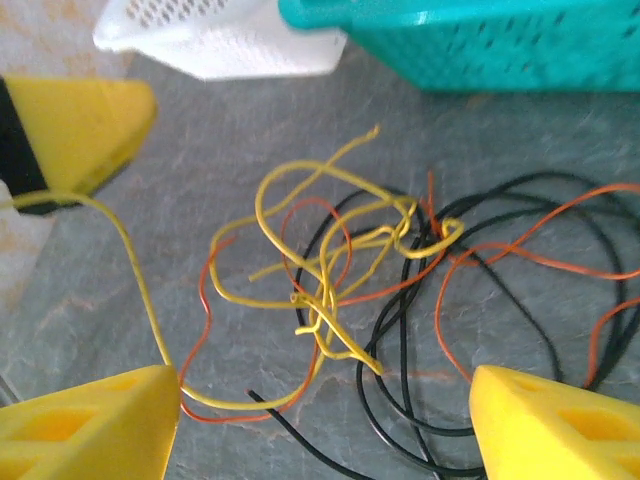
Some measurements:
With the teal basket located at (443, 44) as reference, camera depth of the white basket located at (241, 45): farther.
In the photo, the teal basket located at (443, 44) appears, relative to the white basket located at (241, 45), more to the right.
